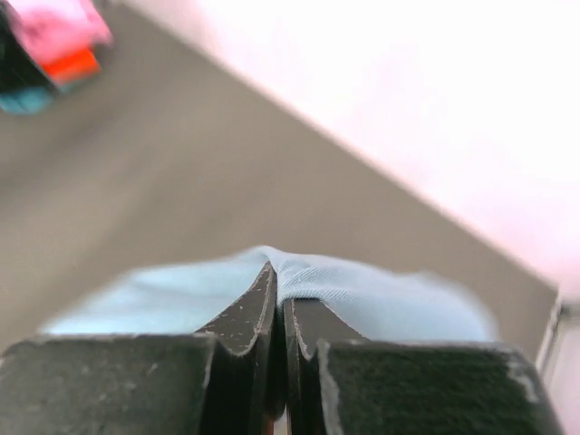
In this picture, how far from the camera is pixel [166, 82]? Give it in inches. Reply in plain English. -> In this image, the depth of pixel [166, 82] is roughly 28.1 inches.
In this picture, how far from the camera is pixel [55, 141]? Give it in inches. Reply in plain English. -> In this image, the depth of pixel [55, 141] is roughly 24.3 inches.
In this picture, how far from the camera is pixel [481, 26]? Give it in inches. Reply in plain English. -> In this image, the depth of pixel [481, 26] is roughly 16.4 inches.
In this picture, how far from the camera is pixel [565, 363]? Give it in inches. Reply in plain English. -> In this image, the depth of pixel [565, 363] is roughly 23.1 inches.
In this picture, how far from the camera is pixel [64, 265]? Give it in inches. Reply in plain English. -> In this image, the depth of pixel [64, 265] is roughly 20.6 inches.
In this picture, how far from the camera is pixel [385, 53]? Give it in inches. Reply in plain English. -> In this image, the depth of pixel [385, 53] is roughly 20.3 inches.
